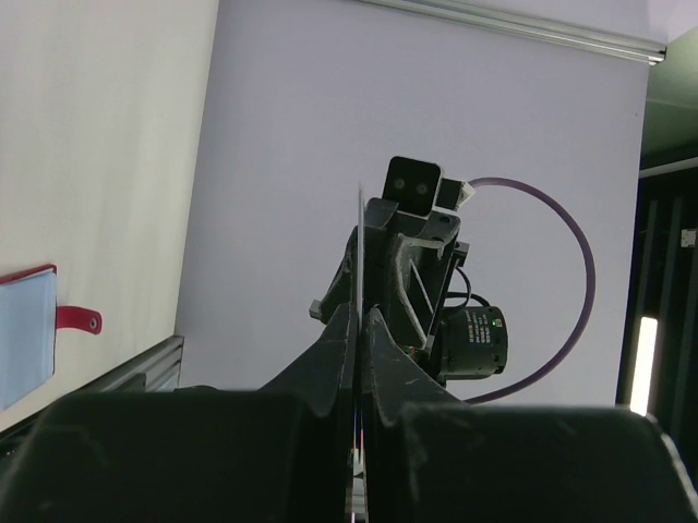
From the viewpoint of this photo, the point at (524, 311) is 880 millimetres away.
Looking through the camera, the point at (237, 214) is about 841 millimetres away.
The depth at the point at (308, 17) is 850 millimetres.
Checking the point at (144, 220) against the point at (538, 379), the farther from the camera turns out to be the point at (538, 379).
Looking through the camera, the point at (146, 330) is about 635 millimetres away.
The distance from the point at (524, 311) to the point at (268, 318) is 523 millimetres.
The camera sees the point at (268, 318) at a depth of 850 millimetres.
